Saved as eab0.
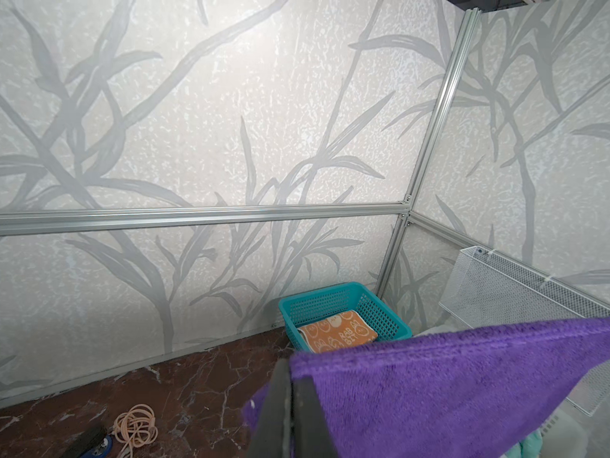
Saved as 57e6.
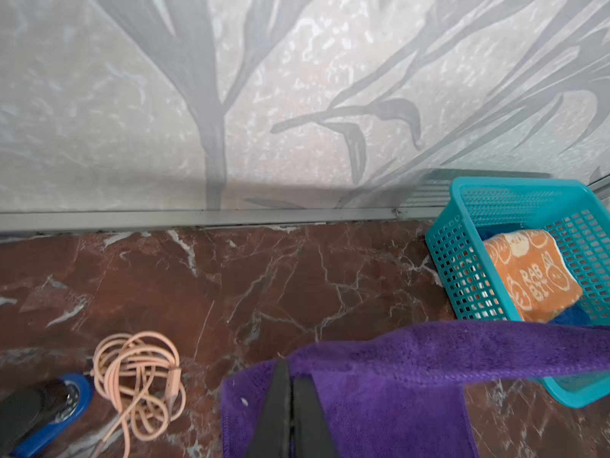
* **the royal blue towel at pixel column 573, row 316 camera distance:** 18 inches
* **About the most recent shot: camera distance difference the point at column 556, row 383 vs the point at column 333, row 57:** 2 inches
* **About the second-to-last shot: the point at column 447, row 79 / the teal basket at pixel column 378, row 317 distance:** 29 inches
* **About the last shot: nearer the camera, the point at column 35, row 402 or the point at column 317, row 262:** the point at column 35, row 402
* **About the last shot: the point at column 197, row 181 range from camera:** 12 inches
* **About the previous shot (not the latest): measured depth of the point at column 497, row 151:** 29 inches
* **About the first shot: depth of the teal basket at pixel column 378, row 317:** 35 inches
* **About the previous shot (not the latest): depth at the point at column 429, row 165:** 36 inches
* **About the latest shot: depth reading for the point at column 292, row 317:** 13 inches
